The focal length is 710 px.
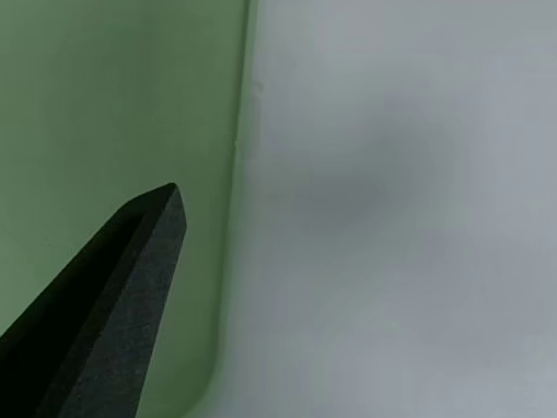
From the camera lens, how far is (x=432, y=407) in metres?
0.269

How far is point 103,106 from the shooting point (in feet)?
0.975

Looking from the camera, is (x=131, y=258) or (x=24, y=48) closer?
(x=131, y=258)

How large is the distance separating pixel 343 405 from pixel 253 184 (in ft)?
0.308

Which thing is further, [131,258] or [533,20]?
[533,20]

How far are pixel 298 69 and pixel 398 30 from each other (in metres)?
0.045

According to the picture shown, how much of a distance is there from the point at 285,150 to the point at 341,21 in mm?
59

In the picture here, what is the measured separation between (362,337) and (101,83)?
145 mm

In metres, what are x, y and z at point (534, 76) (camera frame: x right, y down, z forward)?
(0.106, -0.055, 0.283)

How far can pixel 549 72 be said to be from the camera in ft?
0.928

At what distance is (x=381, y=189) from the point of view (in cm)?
28.3

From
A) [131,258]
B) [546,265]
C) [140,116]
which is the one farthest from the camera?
[140,116]

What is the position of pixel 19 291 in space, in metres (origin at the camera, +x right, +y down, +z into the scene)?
(-0.098, 0.032, 0.290)

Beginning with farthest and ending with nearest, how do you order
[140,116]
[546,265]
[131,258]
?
1. [140,116]
2. [546,265]
3. [131,258]

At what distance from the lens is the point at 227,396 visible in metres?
0.278

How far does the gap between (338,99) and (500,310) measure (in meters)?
0.107

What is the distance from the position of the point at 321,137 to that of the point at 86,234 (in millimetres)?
99

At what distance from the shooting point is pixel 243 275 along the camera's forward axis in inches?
11.18

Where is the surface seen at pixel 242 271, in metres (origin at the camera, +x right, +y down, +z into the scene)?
(-0.013, 0.025, 0.284)

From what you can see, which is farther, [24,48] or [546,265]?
[24,48]

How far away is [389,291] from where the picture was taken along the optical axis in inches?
10.91

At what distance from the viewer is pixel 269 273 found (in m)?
0.283

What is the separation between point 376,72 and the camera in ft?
0.952
